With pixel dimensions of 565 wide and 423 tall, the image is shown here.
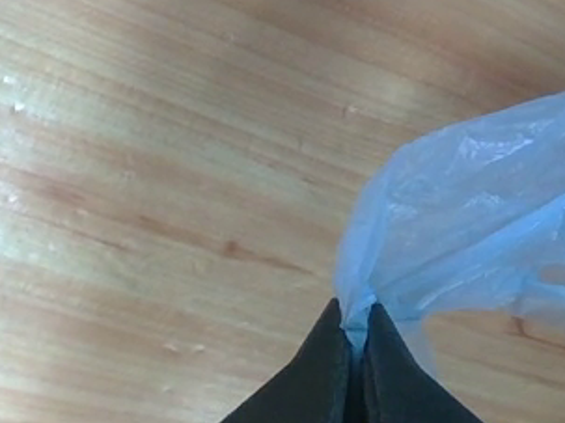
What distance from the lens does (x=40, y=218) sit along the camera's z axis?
0.167 m

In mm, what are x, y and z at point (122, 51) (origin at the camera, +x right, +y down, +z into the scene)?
(-32, -32, 167)

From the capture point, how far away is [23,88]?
163 millimetres

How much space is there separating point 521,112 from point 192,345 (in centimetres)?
9.4

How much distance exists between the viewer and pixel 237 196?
0.177 meters

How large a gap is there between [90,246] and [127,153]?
2.1 centimetres

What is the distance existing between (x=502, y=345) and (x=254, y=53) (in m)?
0.095

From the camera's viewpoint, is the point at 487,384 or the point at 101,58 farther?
the point at 487,384

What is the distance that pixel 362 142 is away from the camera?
7.17 inches

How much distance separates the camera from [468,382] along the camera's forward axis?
0.198 metres

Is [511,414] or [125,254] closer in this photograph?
[125,254]

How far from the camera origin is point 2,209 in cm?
16.5

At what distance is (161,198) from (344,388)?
0.081m

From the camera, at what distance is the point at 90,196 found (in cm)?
16.9

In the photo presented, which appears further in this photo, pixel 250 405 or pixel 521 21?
pixel 521 21

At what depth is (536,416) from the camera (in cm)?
20.4

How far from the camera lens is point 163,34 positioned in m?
0.168

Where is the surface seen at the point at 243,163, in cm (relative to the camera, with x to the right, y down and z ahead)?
(-0.8, -1.0, 17.6)

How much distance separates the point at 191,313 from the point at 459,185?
0.068m

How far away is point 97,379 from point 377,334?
7.4 cm

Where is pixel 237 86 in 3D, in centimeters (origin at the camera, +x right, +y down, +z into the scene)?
(-0.9, -2.7, 17.4)

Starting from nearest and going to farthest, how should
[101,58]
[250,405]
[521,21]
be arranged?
[250,405] < [101,58] < [521,21]

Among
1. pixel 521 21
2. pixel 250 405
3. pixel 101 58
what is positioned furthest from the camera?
pixel 521 21
